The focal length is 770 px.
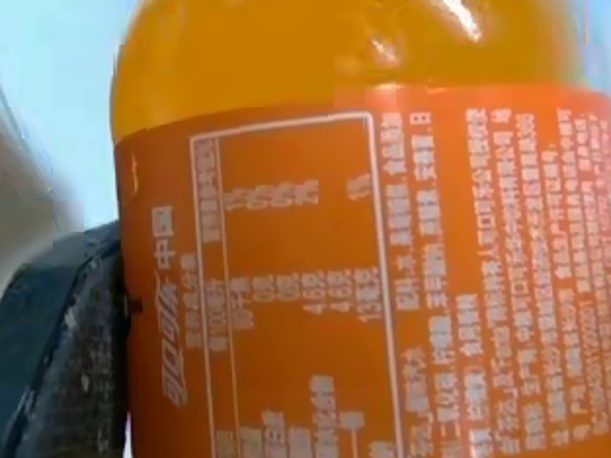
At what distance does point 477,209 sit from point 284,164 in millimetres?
17

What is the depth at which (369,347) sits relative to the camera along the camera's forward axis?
0.067m

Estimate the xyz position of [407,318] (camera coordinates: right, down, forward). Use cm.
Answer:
(0.9, 0.8, 6.7)

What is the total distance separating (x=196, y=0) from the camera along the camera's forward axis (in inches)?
3.23

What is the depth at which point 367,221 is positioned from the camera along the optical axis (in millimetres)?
67

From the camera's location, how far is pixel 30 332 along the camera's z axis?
0.071 m

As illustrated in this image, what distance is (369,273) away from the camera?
0.067 m

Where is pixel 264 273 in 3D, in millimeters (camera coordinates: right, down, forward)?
(-4, 4, 69)

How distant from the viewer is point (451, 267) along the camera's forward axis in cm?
6.7

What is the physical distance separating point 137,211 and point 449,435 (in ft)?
0.122

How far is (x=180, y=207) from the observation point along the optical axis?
0.074 metres

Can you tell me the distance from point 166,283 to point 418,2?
0.121ft

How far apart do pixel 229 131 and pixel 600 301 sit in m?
0.038

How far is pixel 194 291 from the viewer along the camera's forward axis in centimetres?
7.3

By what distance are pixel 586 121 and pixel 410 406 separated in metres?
0.033

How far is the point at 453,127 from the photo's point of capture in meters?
0.067

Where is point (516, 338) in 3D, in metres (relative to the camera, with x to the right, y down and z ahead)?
(0.018, 0.009, 0.069)

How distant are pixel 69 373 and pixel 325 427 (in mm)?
24
